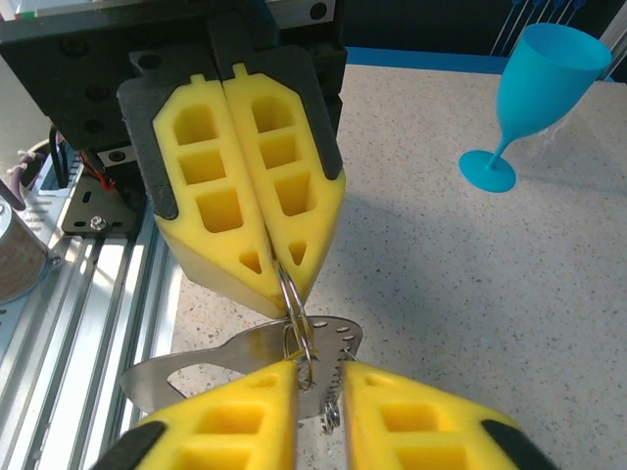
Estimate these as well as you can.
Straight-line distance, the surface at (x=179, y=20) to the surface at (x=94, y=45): 2.4cm.
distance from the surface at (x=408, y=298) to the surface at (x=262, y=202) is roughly 30.0cm
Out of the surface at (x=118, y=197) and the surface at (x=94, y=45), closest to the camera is the surface at (x=94, y=45).
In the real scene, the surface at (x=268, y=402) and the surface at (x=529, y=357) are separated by 35.5cm, point to point.
